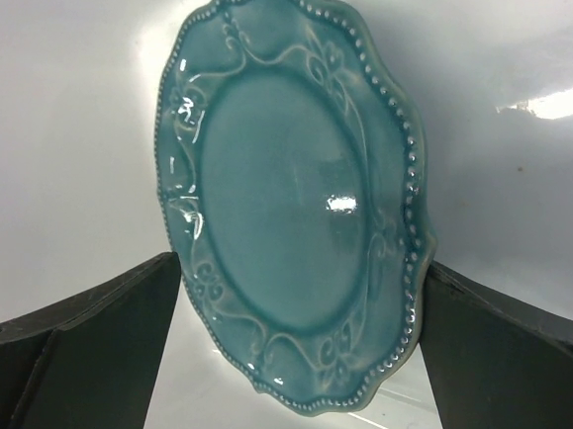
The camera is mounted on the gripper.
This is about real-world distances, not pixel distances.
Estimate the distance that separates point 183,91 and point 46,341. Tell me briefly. They're about 167mm apart.
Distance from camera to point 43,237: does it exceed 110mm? yes
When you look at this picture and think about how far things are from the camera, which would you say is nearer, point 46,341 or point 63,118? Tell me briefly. Going with point 46,341.
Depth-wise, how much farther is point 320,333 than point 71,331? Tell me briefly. It's 117mm deeper.
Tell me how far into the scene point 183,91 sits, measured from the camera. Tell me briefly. Its depth is about 211mm.
